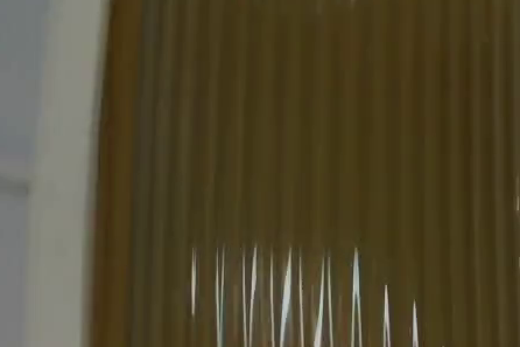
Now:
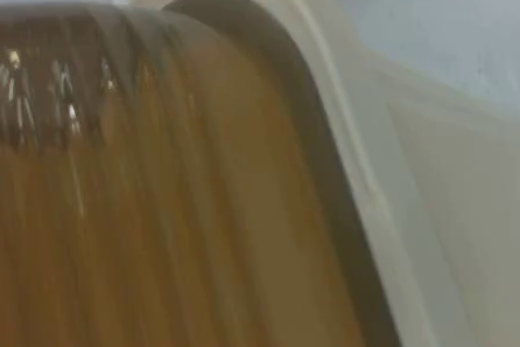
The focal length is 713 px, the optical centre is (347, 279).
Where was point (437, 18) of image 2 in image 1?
out of view
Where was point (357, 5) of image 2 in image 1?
out of view
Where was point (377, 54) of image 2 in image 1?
out of view
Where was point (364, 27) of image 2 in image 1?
out of view
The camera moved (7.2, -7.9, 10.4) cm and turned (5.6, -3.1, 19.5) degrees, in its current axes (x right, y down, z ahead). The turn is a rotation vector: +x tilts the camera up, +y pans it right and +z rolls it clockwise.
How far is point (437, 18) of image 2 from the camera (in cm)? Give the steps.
Same point in image 1: out of view, so can't triangulate
Estimated depth ≈ 29.1 cm
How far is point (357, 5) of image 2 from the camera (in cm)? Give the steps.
Same point in image 1: out of view, so can't triangulate
Estimated depth ≈ 32.6 cm
